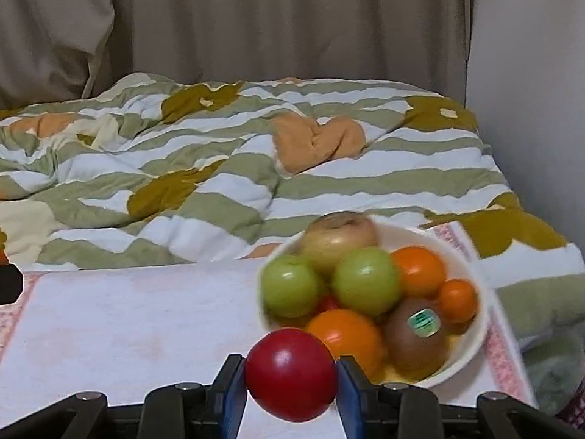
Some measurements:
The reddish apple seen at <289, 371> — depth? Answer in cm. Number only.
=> 12.8
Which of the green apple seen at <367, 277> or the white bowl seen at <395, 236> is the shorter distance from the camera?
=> green apple
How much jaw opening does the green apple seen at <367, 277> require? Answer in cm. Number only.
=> 5.2
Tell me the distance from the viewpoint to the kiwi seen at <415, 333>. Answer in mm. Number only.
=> 330
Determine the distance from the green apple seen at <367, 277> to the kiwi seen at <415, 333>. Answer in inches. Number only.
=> 2.2
